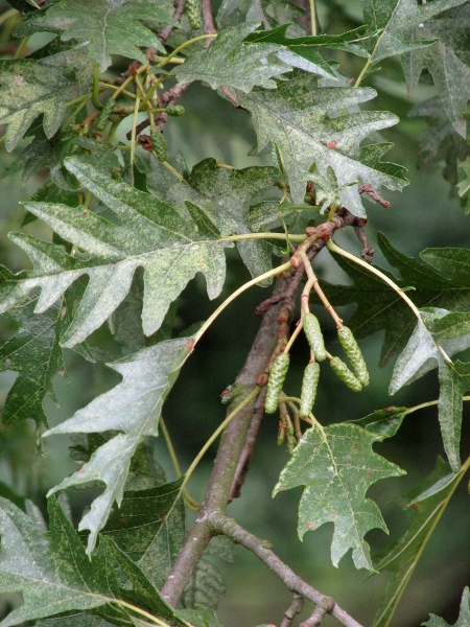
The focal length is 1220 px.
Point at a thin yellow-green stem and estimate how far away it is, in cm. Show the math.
Position in the image: (217, 434)
Endpoints: (180, 491), (257, 386)
Apparent size = √((257 − 180)² + (491 − 386)²) = 130 px
Actual size ≈ 4.3 cm
Distance from the camera = focal length × actual size ÷ apparent size = 1220 × 4.3 ÷ 130 = 40.4 cm
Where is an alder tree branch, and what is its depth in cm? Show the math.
Position in the image: (224, 460)
Endpoints: (173, 604), (283, 281)
Apparent size = √((283 − 173)² + (604 − 281)²) = 341 px
Actual size ≈ 11.8 cm
Distance from the camera = focal length × actual size ÷ apparent size = 1220 × 11.8 ÷ 341 = 42.2 cm
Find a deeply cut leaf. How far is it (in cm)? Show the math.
Position in the image: (123, 419)
Endpoints: (88, 553), (163, 342)
Apparent size = √((163 − 88)² + (553 − 342)²) = 224 px
Actual size ≈ 6.2 cm
Distance from the camera = focal length × actual size ÷ apparent size = 1220 × 6.2 ÷ 224 = 33.8 cm
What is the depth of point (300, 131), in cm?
39.4
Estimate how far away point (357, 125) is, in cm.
39.1
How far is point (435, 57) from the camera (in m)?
0.463
